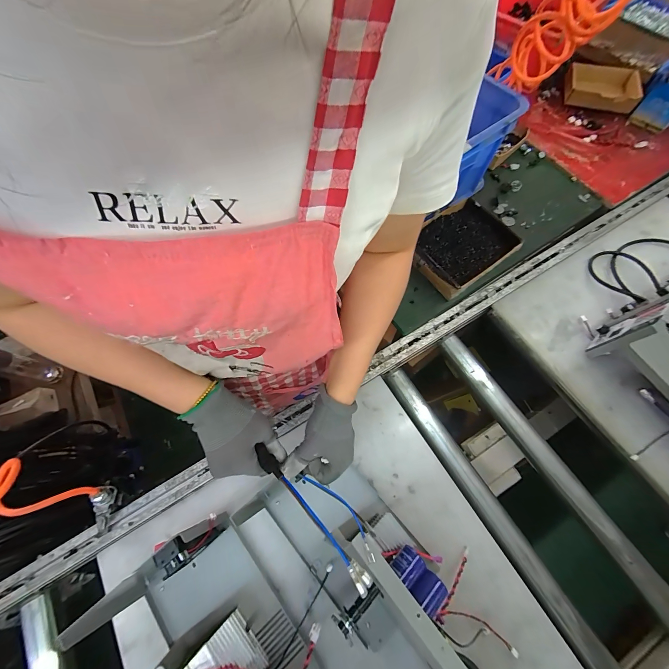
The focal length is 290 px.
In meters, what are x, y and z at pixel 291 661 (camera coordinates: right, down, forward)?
(-0.062, 0.470, 0.420)

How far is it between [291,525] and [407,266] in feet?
1.500

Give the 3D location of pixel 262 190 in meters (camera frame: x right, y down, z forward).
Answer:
(-0.043, -0.086, 0.175)

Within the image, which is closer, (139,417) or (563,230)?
(563,230)

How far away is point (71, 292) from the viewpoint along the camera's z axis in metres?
0.188

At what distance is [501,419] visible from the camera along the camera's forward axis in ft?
1.927

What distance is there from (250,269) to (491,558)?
23.34 inches

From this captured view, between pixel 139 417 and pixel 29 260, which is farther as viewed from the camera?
pixel 139 417

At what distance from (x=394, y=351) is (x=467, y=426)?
779 millimetres

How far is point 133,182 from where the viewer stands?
163 millimetres

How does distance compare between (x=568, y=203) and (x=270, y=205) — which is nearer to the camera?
(x=270, y=205)

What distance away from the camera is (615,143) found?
0.788m

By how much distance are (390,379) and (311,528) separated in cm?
30.8

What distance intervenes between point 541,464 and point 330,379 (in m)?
0.474

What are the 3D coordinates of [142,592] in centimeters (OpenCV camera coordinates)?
(-29.4, 39.6, 44.8)

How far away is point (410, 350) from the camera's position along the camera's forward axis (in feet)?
2.019

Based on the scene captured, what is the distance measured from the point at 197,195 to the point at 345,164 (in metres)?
0.089

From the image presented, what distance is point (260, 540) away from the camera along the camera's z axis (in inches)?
19.87

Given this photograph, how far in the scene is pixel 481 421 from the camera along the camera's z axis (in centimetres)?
116.7

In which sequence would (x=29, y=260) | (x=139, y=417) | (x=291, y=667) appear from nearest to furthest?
(x=29, y=260)
(x=291, y=667)
(x=139, y=417)

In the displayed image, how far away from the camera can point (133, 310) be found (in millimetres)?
201

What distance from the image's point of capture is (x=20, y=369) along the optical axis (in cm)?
96.8

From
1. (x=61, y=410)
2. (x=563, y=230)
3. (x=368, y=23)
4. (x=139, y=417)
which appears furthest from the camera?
(x=139, y=417)
